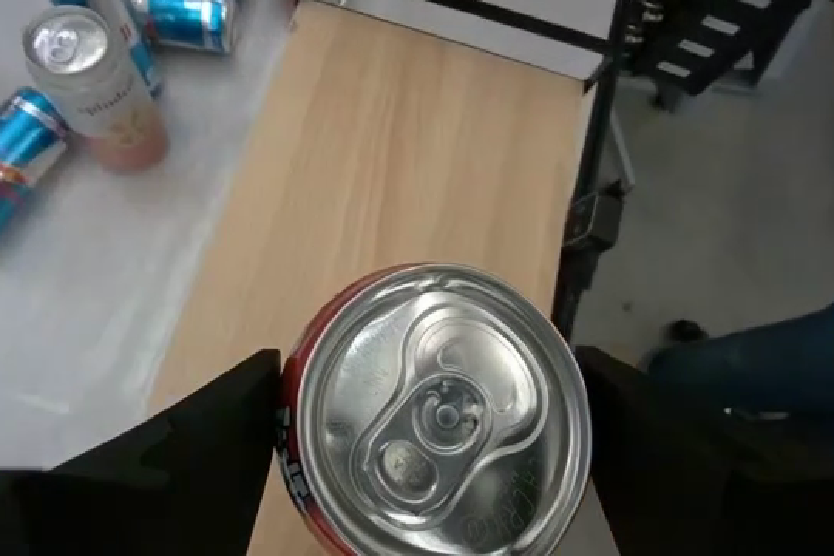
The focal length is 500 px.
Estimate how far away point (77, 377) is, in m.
0.384
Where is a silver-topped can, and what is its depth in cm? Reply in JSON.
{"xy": [433, 411], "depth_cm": 8.6}
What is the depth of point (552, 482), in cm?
8.2
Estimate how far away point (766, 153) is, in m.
1.571
